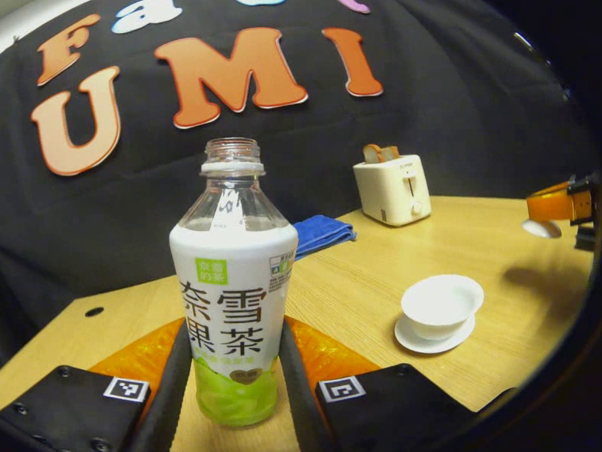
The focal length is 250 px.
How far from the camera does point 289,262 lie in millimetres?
97

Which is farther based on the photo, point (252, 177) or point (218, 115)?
point (218, 115)

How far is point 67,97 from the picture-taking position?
320 mm

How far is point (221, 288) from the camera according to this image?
8.3 centimetres

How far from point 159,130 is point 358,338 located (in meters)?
0.572

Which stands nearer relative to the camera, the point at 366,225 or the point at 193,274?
the point at 193,274

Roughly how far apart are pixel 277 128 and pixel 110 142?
1.346ft

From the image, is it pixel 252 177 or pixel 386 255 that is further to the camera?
pixel 386 255

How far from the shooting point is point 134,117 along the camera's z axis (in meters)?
0.411

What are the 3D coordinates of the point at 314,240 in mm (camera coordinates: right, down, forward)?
(30, 34, 514)

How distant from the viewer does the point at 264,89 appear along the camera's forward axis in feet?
1.709

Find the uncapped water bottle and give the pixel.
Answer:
(234, 278)

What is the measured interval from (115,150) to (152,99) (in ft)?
0.545

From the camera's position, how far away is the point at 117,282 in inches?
18.75

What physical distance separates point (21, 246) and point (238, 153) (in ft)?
2.380

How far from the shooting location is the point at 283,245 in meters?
0.090

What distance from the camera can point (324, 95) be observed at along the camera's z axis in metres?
0.589

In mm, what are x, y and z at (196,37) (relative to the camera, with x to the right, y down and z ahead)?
(-224, -566, 417)
